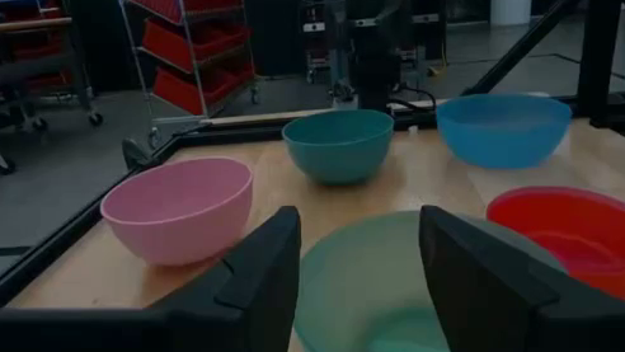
Operator: Does the blue bowl near (482,137) measure over 200 millimeters across?
Robot: no
Operator: Is the pink bowl near (160,209) too wide to fit in the gripper, which opens to 79 millimeters?
Robot: yes
Operator: As the image shows it, is the blue bowl near (482,137) left or right of the pink bowl near (160,209)?
Robot: right
Operator: To get the pink bowl near (160,209) onto the blue bowl near (482,137), is the required image direction down or up?
Robot: up
